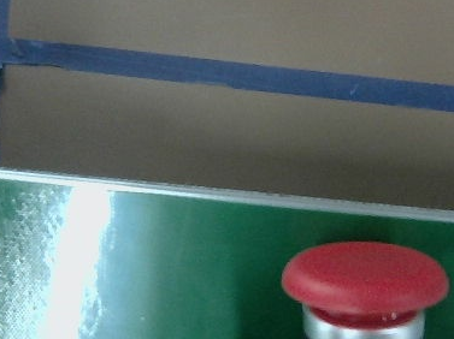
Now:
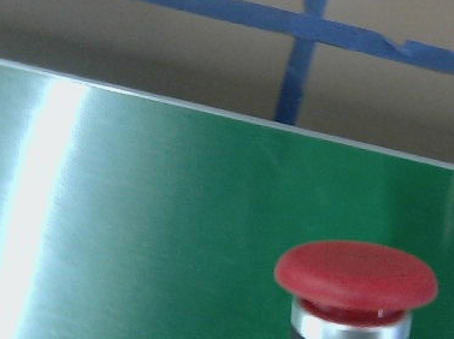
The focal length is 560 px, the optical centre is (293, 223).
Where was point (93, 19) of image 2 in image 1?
[365, 135]
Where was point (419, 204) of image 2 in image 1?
out of view
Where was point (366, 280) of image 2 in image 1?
moved
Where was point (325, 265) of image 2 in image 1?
moved
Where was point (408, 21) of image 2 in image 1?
out of view
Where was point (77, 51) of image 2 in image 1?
[349, 171]
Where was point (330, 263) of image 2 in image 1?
moved
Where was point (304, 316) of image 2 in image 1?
moved
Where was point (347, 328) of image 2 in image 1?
moved
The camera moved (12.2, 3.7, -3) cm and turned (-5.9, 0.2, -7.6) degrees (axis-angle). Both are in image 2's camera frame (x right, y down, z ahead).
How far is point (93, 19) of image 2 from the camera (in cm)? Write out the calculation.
Same point in image 1: (365, 135)
Lens distortion: small
Without the rotation = (365, 135) rotated by (5.9, -0.2, 7.6) degrees = (380, 85)
Parallax in x = 380 - 93 = 287 px
Pixels from centre = 380 - 293 = 87 px
Depth = (focal length × move right - pixels from centre × move ahead) / parallax = (560 × 12.2 - 87 × (-3)) / 287 = (6832 - (-261)) / 287 = 7093 / 287 = 24.7 cm
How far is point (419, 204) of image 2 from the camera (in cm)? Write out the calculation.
Same point in image 1: out of view, so can't triangulate
Depth ≈ 18.5 cm
